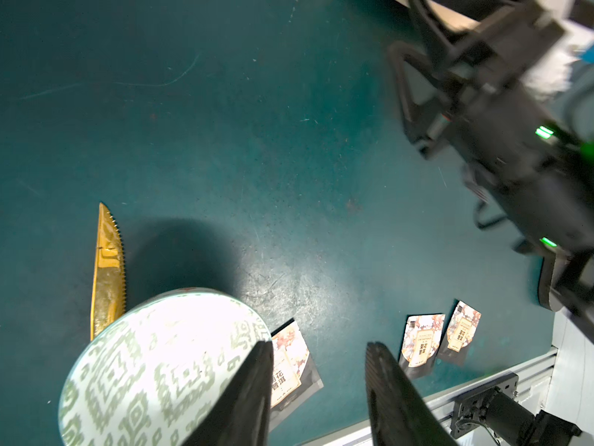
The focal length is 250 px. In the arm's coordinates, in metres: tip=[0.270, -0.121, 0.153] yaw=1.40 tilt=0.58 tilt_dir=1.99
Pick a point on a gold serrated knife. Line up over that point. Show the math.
Gold serrated knife: at (108, 282)
Going straight down, the gripper lands at: (242, 253)
Offset right in the image ≈ -0.094 m
Offset up in the image ≈ -0.006 m
Image right, in the arm's axes = (cos(yaw), sin(yaw)) = (cos(1.40), sin(1.40)) = (0.170, 0.985)
Image up, in the arm's axes = (-sin(yaw), cos(yaw)) = (-0.985, 0.170)
Move = offset right × image right + offset up × image up = -0.094 × (0.170, 0.985) + (-0.006) × (-0.985, 0.170) = (-0.010, -0.094) m
New position = tip + move = (0.270, -0.121) + (-0.010, -0.094) = (0.260, -0.215) m
Distance to move = √((-0.010)² + (-0.094)²) = 0.095 m
Already lined up (within 0.02 m)? 0.095 ≥ 0.02, so no
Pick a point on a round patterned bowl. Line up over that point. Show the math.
Round patterned bowl: at (147, 380)
Going straight down, the gripper lands at: (242, 253)
Offset right in the image ≈ -0.076 m
Offset up in the image ≈ -0.077 m
Image right, in the arm's axes = (cos(yaw), sin(yaw)) = (cos(1.40), sin(1.40)) = (0.170, 0.985)
Image up, in the arm's axes = (-sin(yaw), cos(yaw)) = (-0.985, 0.170)
Move = offset right × image right + offset up × image up = -0.076 × (0.170, 0.985) + (-0.077) × (-0.985, 0.170) = (0.063, -0.088) m
New position = tip + move = (0.270, -0.121) + (0.063, -0.088) = (0.333, -0.209) m
Distance to move = √(0.063² + (-0.088)²) = 0.108 m
Already lined up (within 0.02 m)? 0.108 ≥ 0.02, so no
